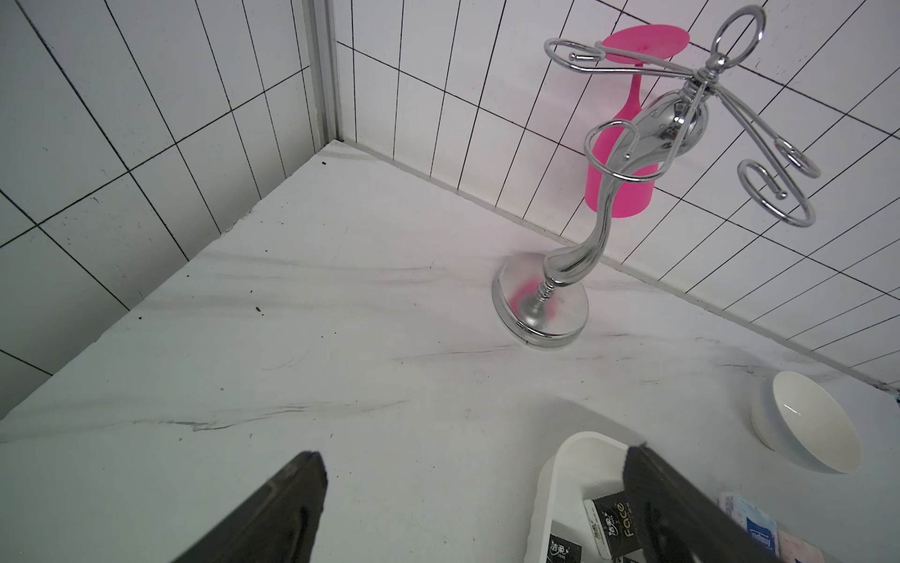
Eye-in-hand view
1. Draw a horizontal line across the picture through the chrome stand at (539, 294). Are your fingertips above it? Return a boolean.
False.
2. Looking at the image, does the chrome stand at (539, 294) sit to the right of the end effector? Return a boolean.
True
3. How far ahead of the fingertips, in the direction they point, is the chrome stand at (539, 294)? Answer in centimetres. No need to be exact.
33 centimetres.
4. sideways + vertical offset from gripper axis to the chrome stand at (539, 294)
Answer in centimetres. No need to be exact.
Right 11 centimetres; down 13 centimetres.
